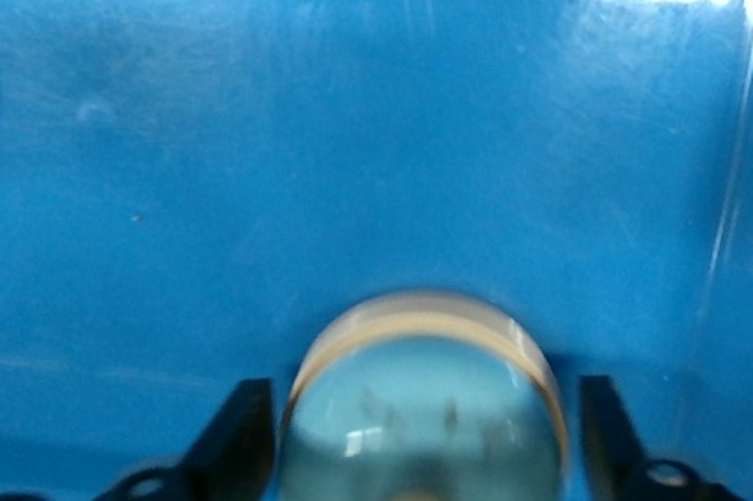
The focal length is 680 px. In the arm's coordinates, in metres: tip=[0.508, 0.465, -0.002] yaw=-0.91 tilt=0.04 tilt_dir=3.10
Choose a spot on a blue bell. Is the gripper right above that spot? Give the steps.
Blue bell: pixel (424, 371)
Going straight down, the gripper lands at: (425, 401)
Offset right in the image ≈ 0.003 m
Offset up in the image ≈ 0.022 m
Image right, in the arm's axes = (cos(yaw), sin(yaw)) = (cos(-0.91), sin(-0.91)) = (0.614, -0.790)
Image up, in the arm's axes = (-sin(yaw), cos(yaw)) = (0.790, 0.614)
Move = offset right × image right + offset up × image up = 0.003 × (0.614, -0.790) + 0.022 × (0.790, 0.614) = (0.019, 0.011) m
Goal = tip + move = (0.508, 0.465) + (0.019, 0.011) = (0.527, 0.476) m
Distance to move = √(0.019² + 0.011²) = 0.022 m
Lined up (within 0.02 m)? 0.022 ≥ 0.02, so no
